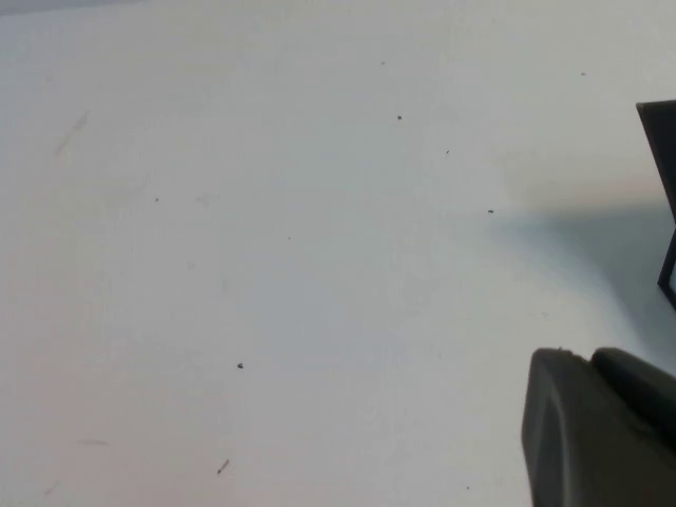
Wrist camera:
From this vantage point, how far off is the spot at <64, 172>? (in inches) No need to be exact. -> I'd estimate 15 in.
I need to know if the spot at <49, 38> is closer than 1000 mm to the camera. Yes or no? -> Yes
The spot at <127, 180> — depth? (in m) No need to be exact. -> Depth: 0.37 m.
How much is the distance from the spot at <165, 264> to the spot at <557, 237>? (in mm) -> Around 190 mm, point to point.
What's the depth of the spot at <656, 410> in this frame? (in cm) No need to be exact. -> About 9 cm.
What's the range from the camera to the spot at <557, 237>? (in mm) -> Depth: 298 mm.
